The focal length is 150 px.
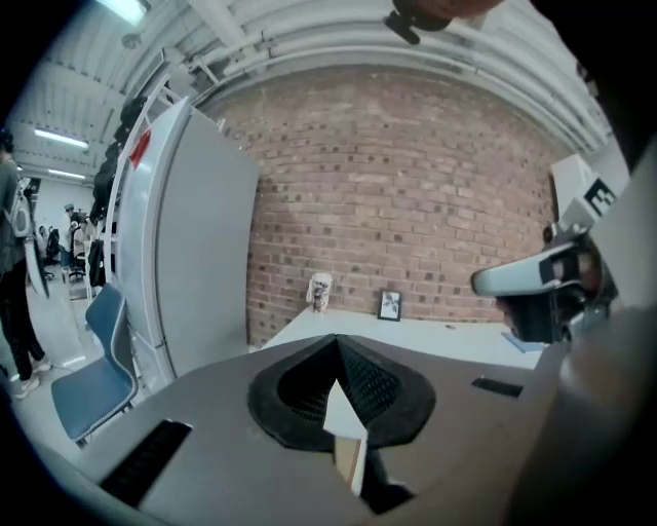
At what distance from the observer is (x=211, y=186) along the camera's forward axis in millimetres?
494

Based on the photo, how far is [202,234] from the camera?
19.58 inches

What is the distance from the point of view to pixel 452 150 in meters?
0.626

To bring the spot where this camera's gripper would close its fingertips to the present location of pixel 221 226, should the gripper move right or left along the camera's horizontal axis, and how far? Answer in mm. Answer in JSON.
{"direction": "left", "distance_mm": 487}

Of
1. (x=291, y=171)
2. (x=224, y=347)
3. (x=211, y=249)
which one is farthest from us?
(x=291, y=171)

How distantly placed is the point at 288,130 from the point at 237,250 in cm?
79.9

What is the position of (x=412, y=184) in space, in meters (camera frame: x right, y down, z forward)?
(0.412, -0.392, 0.689)

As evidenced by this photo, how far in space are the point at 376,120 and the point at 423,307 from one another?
1.073m

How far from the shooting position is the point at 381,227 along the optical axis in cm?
73.1

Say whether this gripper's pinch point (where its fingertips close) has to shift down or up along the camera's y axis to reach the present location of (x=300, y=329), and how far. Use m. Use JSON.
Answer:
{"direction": "down", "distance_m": 0.201}

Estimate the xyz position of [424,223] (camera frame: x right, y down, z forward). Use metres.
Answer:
(0.463, -0.189, 0.690)

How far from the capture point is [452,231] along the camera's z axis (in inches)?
26.16

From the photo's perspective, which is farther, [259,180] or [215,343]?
[259,180]

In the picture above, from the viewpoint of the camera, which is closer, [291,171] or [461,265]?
[461,265]

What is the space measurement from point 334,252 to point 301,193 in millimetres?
368

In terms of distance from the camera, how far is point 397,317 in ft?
2.234

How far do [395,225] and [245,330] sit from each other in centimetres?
102.6

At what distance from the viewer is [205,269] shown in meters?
0.532

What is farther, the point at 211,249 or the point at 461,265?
the point at 461,265

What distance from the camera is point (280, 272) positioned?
83.8cm

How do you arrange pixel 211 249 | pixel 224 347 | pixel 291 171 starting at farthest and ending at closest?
pixel 291 171
pixel 224 347
pixel 211 249

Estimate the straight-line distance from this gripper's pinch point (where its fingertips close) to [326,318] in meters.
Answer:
0.595

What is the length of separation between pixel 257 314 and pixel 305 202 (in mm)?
728

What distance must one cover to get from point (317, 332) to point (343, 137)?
990mm

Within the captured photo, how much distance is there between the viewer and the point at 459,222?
0.653 meters

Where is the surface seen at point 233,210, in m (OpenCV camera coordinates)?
(-0.458, -0.242, 0.640)

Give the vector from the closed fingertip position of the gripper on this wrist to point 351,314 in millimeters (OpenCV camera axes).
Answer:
(93, 210, 625)
